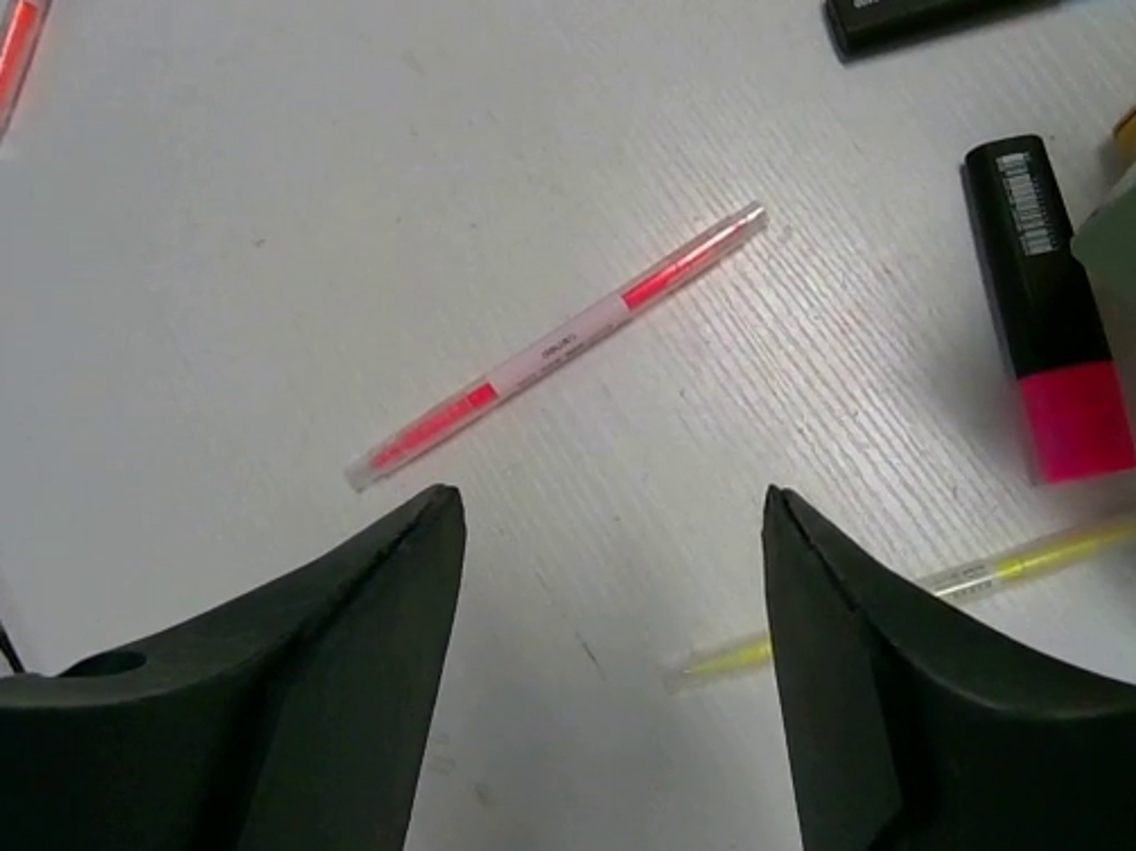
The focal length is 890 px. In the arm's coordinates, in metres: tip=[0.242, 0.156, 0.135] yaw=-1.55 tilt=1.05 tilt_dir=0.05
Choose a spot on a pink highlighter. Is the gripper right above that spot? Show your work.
Pink highlighter: at (1046, 317)
Spot straight below the gripper: (649, 528)
Offset right in the picture: about 0.116 m
Offset up in the picture: about 0.061 m
Picture right, in the arm's axes = (cos(yaw), sin(yaw)) = (cos(-1.55), sin(-1.55)) = (0.021, -1.000)
Picture up, in the arm's axes = (-sin(yaw), cos(yaw)) = (1.000, 0.021)
Move = offset right * picture right + offset up * picture up = 0.116 * (0.021, -1.000) + 0.061 * (1.000, 0.021) = (0.063, -0.115) m
Goal = tip + move = (0.242, 0.156) + (0.063, -0.115) = (0.305, 0.041) m
Distance to move = sqrt(0.063^2 + (-0.115)^2) = 0.131 m
Lined up (within 0.02 m)? 0.131 >= 0.02, so no
